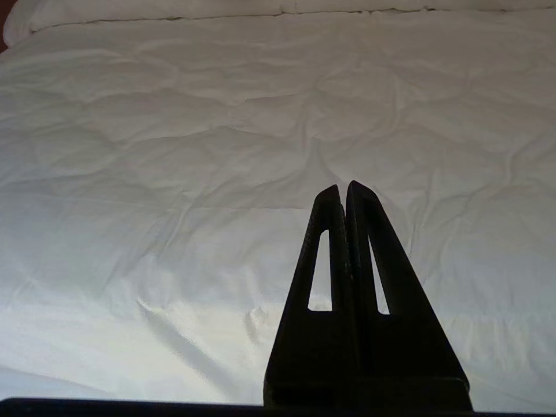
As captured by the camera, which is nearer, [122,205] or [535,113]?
[122,205]

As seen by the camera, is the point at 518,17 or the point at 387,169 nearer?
the point at 387,169

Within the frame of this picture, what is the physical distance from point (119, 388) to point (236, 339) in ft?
0.534

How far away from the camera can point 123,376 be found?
44.8cm

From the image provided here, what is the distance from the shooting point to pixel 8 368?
18.68 inches

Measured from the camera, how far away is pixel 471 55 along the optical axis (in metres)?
0.797

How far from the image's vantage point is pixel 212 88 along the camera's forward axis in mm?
758

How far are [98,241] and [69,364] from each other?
14.6 cm

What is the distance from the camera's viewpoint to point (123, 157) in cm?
59.9

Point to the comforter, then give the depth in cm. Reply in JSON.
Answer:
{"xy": [171, 144], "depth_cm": 61.9}

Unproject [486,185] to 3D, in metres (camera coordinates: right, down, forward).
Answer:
(0.285, -0.031, 0.489)

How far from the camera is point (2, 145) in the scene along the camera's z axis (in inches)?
25.40

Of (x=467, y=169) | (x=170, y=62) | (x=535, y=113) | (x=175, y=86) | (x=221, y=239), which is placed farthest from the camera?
(x=170, y=62)

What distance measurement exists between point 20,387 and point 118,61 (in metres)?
0.677

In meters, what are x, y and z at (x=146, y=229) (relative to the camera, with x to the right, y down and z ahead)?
(-0.163, 0.026, 0.484)

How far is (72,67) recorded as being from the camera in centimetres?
86.4

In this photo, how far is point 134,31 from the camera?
1.008m

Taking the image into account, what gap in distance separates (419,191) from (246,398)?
0.332 metres
